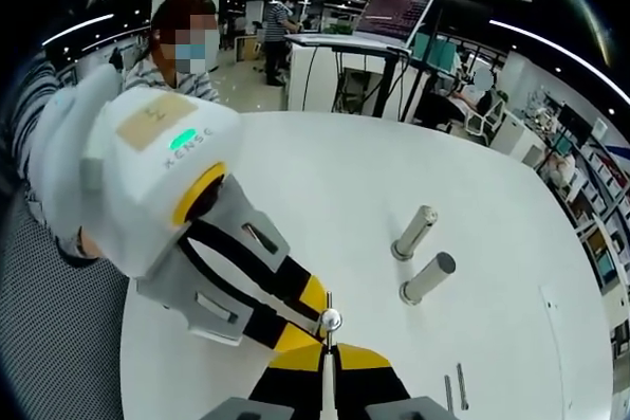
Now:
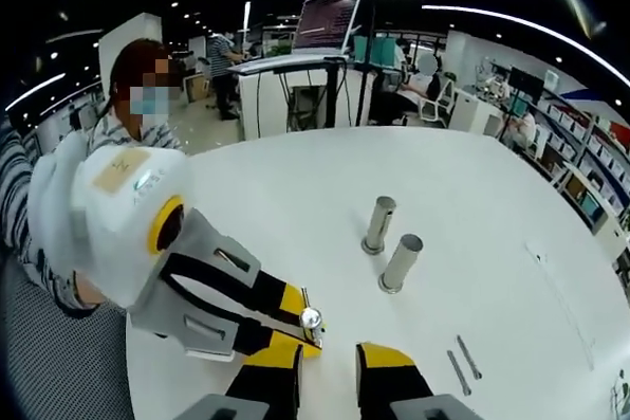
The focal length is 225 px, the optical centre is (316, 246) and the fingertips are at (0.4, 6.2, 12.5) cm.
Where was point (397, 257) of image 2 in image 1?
[427, 272]
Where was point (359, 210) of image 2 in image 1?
[396, 211]
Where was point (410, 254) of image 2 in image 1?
[441, 273]
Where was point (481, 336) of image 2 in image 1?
[478, 369]
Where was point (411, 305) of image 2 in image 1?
[426, 322]
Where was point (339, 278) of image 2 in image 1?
[362, 278]
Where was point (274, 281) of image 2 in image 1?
[299, 270]
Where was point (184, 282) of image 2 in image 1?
[203, 255]
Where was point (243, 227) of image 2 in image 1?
[274, 201]
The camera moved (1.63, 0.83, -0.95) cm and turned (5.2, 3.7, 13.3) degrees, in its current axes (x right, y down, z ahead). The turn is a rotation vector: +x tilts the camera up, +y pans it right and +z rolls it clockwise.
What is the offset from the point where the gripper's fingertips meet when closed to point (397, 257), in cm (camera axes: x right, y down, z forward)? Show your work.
Same point in image 1: (427, 272)
Lens distortion: too large to triangulate
Estimated depth ≈ 18.0 cm
Right of the camera ≈ 6.8 cm
Down from the camera ≈ 0.9 cm
From the fingertips = (right, down, depth) − fingertips = (6.8, 0.9, 18.0) − (0.4, 6.2, 12.5) = (6.4, -5.3, 5.5) cm
Is that point where the fingertips would close? no
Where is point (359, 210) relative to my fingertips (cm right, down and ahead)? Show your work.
Same point in image 1: (396, 211)
Lens distortion: too large to triangulate
Estimated depth ≈ 28.6 cm
Right of the camera ≈ 5.6 cm
Down from the camera ≈ -4.8 cm
From the fingertips = (right, down, depth) − fingertips = (5.6, -4.8, 28.6) − (0.4, 6.2, 12.5) = (5.2, -11.0, 16.1) cm
Is that point where the fingertips would close? no
